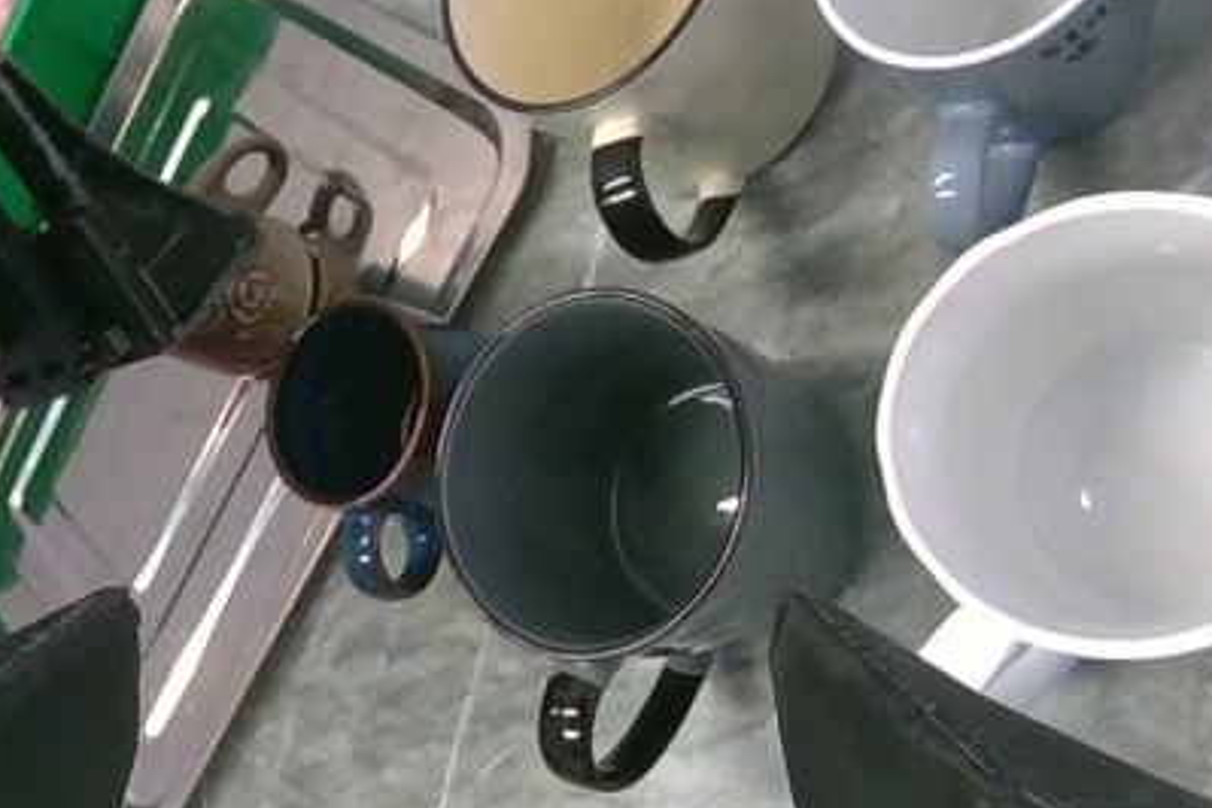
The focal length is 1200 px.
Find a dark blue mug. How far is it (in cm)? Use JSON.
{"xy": [362, 387], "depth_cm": 37.8}
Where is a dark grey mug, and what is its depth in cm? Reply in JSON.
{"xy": [645, 484], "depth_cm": 36.8}
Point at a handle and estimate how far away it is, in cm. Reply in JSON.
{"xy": [982, 156], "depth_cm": 26.2}
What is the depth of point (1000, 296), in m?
0.25
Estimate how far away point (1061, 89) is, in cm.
26.6
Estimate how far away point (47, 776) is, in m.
0.12
